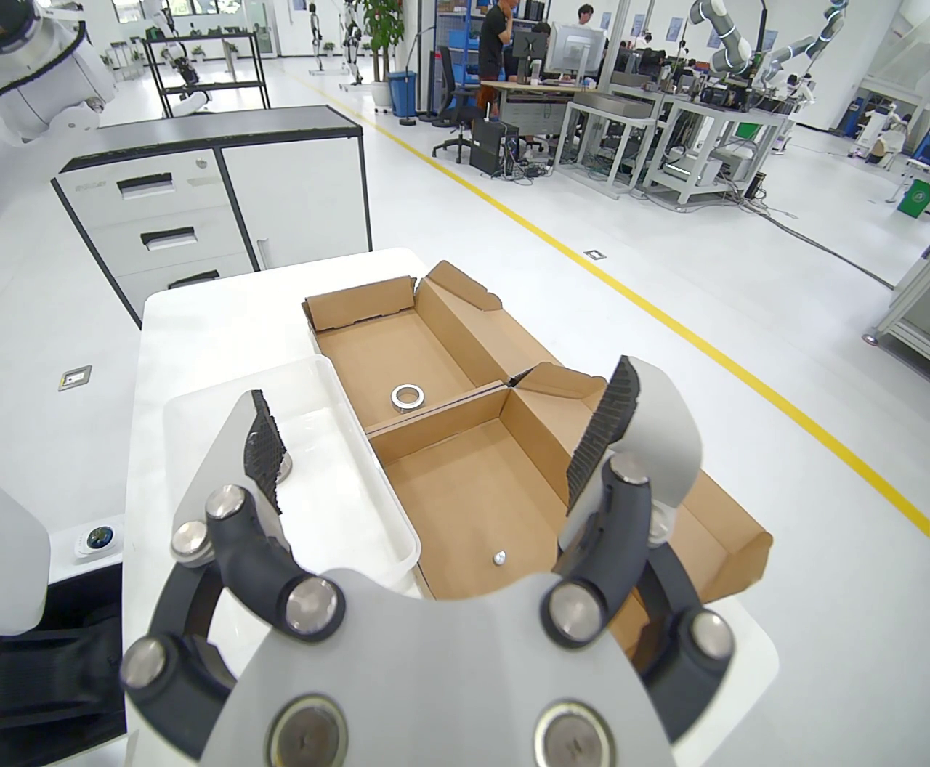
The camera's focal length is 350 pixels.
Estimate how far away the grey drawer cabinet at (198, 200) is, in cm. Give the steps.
Physical size ≈ 76.8 cm
Opposite edges: (80, 236), (362, 151)
Size in the image = sqrt((362 - 80)^2 + (236 - 151)^2) = 295 px
Distance from the camera = focal length * physical size / size in the image = 350 * 76.8 / 295 = 91.1 cm
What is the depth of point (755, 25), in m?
3.916
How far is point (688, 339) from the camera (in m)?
1.794
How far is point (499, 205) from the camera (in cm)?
292.7
